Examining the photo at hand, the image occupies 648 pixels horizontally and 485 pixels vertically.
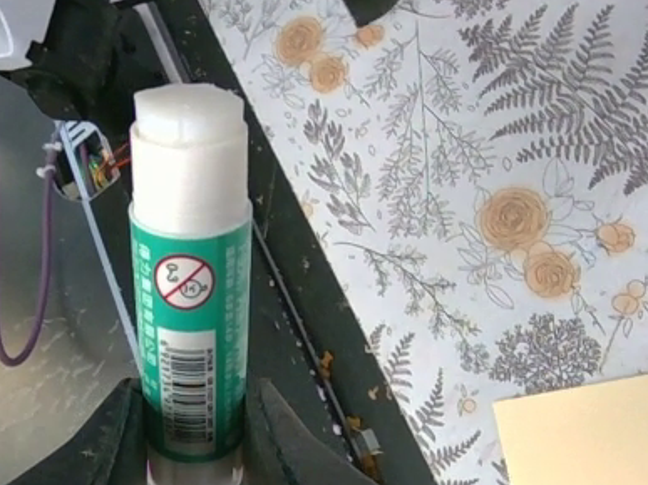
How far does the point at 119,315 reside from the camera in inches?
22.25

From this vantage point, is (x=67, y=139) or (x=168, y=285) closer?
(x=168, y=285)

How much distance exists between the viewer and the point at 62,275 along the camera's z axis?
1.970 ft

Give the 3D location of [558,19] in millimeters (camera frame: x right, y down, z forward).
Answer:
(142, -138, 493)

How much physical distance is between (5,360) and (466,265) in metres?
0.367

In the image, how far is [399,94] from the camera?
20.58 inches

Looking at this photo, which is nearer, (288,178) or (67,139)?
(288,178)

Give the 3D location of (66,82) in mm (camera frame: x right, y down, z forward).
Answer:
(-180, -112, 492)

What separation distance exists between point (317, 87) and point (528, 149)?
0.159 meters

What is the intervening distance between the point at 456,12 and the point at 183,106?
45.2cm

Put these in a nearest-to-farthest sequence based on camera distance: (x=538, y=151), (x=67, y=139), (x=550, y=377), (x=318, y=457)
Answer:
1. (x=318, y=457)
2. (x=550, y=377)
3. (x=538, y=151)
4. (x=67, y=139)

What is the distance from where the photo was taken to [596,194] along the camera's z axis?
455 millimetres

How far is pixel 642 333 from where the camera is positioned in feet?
1.396

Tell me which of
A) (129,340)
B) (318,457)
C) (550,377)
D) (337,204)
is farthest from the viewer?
(129,340)

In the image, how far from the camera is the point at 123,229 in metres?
0.587

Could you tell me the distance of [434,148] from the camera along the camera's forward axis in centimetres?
50.1

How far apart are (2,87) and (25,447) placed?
1.183ft

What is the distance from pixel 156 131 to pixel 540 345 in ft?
1.240

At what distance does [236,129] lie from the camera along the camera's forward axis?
10.7 centimetres

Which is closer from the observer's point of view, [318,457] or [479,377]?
[318,457]

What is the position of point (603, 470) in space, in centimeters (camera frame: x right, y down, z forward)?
(14.9, 12.4, 41.2)

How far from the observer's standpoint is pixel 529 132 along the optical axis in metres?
0.480

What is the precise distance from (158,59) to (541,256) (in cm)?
35.7
